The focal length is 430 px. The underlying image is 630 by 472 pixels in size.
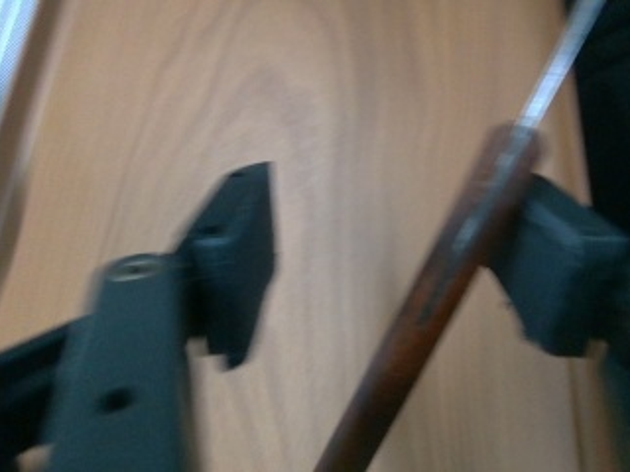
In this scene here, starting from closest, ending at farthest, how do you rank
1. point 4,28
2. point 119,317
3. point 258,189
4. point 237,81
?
1. point 119,317
2. point 258,189
3. point 237,81
4. point 4,28

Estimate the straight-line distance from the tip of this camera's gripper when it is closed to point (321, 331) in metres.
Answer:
0.073

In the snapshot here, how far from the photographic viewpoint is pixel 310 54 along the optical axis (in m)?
0.207

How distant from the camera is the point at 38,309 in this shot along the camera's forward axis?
0.197m

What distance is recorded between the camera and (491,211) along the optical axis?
8.2 centimetres

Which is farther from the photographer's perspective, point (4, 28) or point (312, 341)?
point (4, 28)

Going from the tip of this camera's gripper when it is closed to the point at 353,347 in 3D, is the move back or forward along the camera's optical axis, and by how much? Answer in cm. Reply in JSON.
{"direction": "forward", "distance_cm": 5.4}

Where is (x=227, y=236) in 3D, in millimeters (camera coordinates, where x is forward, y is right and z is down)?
(83, -16, 0)

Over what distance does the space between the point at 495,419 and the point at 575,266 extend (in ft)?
0.311

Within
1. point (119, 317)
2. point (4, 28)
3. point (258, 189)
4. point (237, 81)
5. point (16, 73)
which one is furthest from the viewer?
point (4, 28)

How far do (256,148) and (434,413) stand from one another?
13.3 cm

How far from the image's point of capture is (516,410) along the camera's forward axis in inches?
5.58

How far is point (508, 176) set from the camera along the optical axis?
8.1 cm

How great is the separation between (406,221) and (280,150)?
0.066 m

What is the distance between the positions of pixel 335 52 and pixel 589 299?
16.9 centimetres

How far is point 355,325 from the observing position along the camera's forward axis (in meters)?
0.163

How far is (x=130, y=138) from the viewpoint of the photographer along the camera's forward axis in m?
0.214

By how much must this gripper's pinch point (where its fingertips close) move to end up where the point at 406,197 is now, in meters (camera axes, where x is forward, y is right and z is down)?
(0.067, 0.024, -0.011)

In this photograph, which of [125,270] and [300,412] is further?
[300,412]

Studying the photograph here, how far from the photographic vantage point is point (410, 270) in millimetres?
165

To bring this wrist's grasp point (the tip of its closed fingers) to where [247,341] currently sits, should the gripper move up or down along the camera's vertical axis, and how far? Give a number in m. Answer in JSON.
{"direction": "down", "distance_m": 0.027}

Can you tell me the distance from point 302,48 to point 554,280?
0.174 m

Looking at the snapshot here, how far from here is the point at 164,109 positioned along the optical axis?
0.706ft

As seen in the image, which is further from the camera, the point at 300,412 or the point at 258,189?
the point at 300,412

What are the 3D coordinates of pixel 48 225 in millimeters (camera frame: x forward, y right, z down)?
(209, -123, -5)

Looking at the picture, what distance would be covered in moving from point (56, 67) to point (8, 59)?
1.47 inches

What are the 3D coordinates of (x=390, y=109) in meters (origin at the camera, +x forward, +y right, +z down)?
(0.188, 0.034, -0.056)
